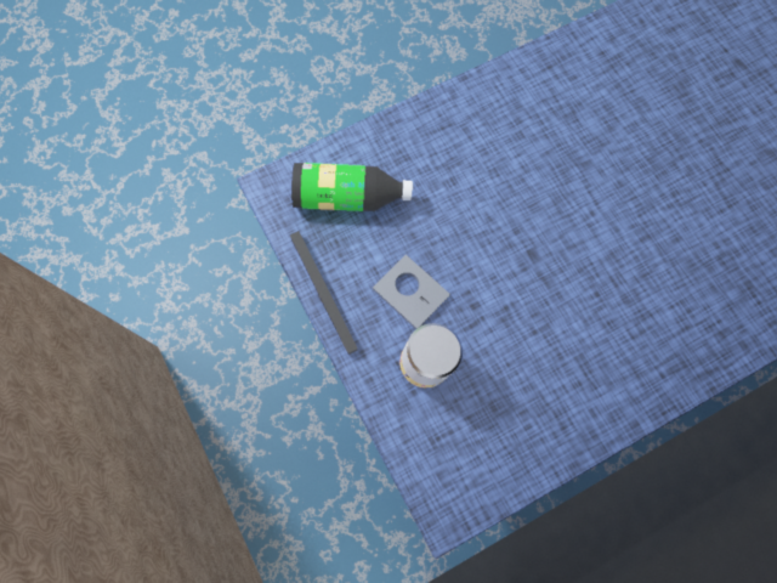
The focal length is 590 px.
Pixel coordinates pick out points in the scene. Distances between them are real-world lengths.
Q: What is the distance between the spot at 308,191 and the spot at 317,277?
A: ~13 cm
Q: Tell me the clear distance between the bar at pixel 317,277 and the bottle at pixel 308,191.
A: ~4 cm
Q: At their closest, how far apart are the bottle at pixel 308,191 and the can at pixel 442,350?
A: ~21 cm
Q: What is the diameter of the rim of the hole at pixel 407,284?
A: ~4 cm
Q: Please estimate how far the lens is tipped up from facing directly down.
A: ~16 deg
